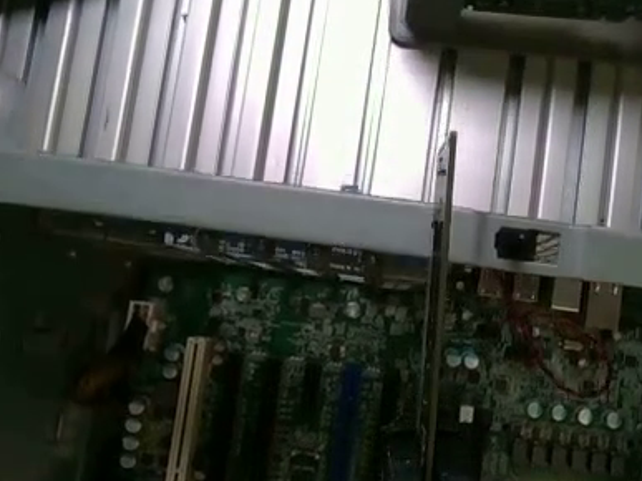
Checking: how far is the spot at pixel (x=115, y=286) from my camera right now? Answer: Roughly 13 inches.
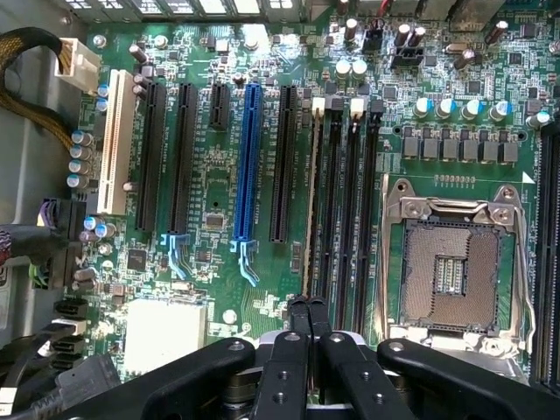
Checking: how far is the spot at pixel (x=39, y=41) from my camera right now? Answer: Roughly 6 inches.
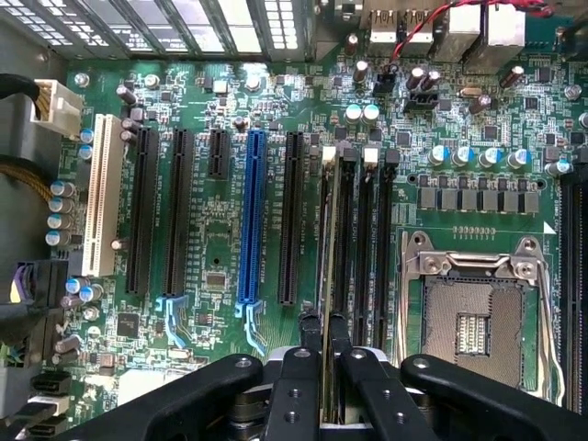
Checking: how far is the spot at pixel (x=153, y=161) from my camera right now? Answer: Roughly 8 inches.
